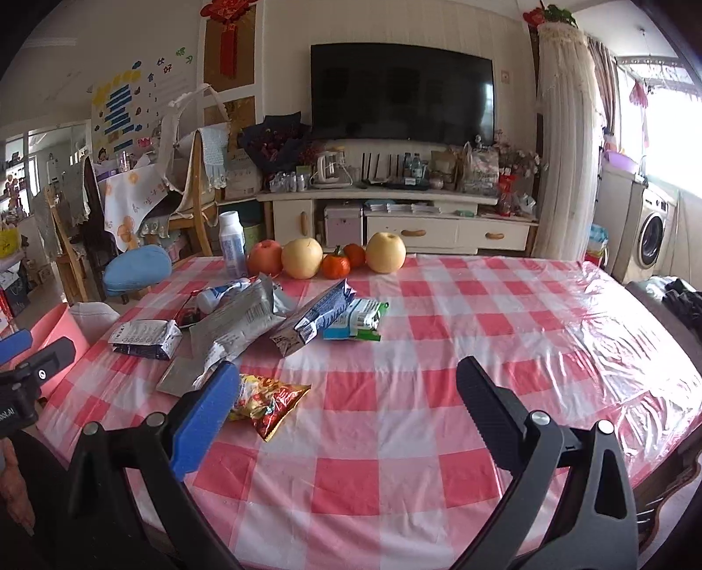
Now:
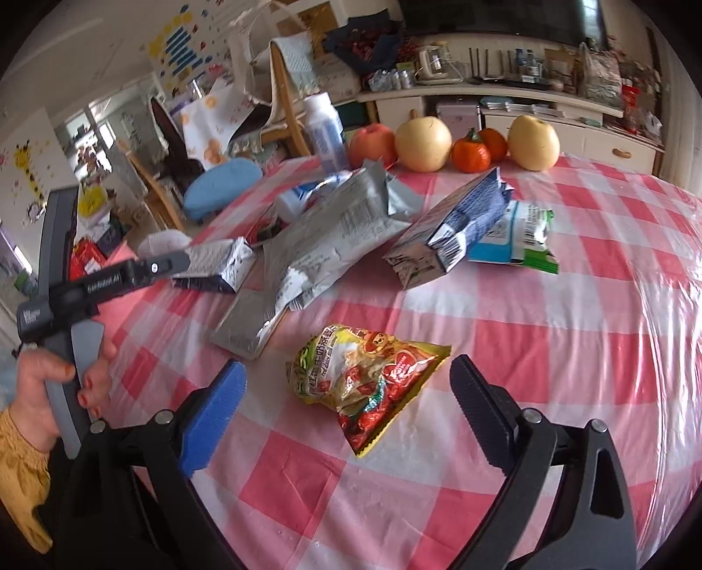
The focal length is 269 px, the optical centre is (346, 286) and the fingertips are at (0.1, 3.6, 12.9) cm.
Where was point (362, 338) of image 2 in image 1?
[260, 380]
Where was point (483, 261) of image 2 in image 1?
[332, 338]
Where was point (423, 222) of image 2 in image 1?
[295, 316]
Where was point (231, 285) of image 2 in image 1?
[166, 353]
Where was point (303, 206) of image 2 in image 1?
[218, 302]
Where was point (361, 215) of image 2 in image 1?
[257, 312]
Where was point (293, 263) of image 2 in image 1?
[216, 339]
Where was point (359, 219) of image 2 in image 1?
[256, 314]
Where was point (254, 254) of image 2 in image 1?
[181, 333]
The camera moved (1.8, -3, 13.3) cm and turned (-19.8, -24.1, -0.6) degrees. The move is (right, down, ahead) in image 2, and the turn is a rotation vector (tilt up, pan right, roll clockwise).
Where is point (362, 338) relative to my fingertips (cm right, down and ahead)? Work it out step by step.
Match in image 1: (260, 380)
Lens distortion: too large to triangulate
Depth: about 15.9 cm
Right of the camera = (x - centre x) * depth / focal length = (362 - 346) * 15.9 / 269 = 0.9 cm
Down from the camera = (y - centre y) * depth / focal length = (338 - 286) * 15.9 / 269 = 3.1 cm
Offset = (right, down, depth) - fingertips = (0.9, 3.1, 15.9) - (0.1, 3.6, 12.9) = (0.8, -0.5, 3.0) cm
If I closed now, would that point be between the fingertips? no
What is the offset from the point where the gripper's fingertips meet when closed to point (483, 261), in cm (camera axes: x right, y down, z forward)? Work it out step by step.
Match in image 1: (332, 338)
Lens distortion: too large to triangulate
Depth: about 19.0 cm
Right of the camera: about 10.6 cm
Down from the camera: about -1.9 cm
Offset = (right, down, depth) - fingertips = (10.6, -1.9, 19.0) - (0.1, 3.6, 12.9) = (10.5, -5.5, 6.1) cm
If I closed now, would that point be between the fingertips? no
